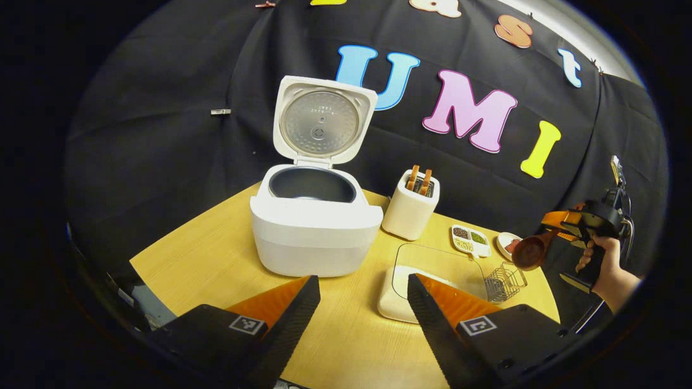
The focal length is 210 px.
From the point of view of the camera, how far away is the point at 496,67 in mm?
466

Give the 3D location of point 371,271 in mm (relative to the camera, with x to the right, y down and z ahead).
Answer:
(57, 205, 438)

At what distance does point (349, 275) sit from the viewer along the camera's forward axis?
1.372ft

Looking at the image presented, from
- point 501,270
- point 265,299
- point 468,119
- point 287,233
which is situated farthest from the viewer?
point 468,119

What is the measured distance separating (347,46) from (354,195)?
2.250ft

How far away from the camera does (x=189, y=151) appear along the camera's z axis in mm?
682

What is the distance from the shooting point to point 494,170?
0.666 metres

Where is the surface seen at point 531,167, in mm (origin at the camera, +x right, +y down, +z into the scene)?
(807, -122, 599)

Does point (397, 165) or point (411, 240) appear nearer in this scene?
point (411, 240)

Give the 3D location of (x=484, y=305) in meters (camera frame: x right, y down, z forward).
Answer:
(0.080, 0.077, 0.082)

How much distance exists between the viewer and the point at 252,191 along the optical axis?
0.646m

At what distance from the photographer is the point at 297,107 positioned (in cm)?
42.9

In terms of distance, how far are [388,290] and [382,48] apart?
88.0cm

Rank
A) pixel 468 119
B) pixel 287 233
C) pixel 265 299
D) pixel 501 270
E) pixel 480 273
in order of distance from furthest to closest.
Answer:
pixel 468 119 → pixel 480 273 → pixel 501 270 → pixel 287 233 → pixel 265 299

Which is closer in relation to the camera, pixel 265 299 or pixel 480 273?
pixel 265 299

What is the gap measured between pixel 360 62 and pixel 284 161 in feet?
1.941

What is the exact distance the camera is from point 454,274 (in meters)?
0.456

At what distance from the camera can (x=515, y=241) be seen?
1.987 ft

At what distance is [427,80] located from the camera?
1.955ft

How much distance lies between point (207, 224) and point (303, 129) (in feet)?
1.267

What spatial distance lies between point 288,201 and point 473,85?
2.549 feet

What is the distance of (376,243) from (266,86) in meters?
0.849

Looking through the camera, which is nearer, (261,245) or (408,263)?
(261,245)
